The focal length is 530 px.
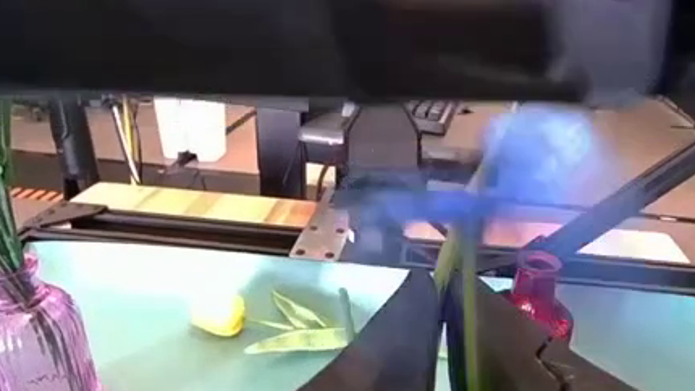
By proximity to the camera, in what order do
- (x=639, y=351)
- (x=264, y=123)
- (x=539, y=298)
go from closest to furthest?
(x=539, y=298), (x=639, y=351), (x=264, y=123)

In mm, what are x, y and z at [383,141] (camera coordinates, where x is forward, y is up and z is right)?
(465, 48, 33)

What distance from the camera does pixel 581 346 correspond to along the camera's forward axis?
0.426 meters

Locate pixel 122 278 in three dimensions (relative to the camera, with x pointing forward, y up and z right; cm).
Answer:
(51.0, -7.9, -21.1)

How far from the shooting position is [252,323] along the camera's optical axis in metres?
0.453

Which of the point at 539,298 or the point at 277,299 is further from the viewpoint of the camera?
the point at 277,299

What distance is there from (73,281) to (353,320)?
269 mm

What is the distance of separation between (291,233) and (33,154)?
9.917 feet

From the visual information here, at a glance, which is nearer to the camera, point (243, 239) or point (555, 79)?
point (555, 79)

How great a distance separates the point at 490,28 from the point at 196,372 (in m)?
0.401

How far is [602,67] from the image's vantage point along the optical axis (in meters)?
0.060

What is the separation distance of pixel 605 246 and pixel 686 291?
0.105m

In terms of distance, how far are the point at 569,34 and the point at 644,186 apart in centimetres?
44.5

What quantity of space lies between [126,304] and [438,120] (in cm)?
48.7

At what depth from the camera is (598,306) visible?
0.453 meters

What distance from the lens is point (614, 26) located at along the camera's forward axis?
0.059 m

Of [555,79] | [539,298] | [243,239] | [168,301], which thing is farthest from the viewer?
[243,239]

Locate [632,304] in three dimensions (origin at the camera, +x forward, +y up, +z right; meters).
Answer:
(0.448, -0.098, 0.257)

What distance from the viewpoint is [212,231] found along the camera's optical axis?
0.593 meters

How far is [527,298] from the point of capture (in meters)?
0.330

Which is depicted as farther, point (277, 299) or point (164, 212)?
point (164, 212)

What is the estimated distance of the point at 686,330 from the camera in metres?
0.433

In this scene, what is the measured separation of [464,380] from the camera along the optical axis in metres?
0.081
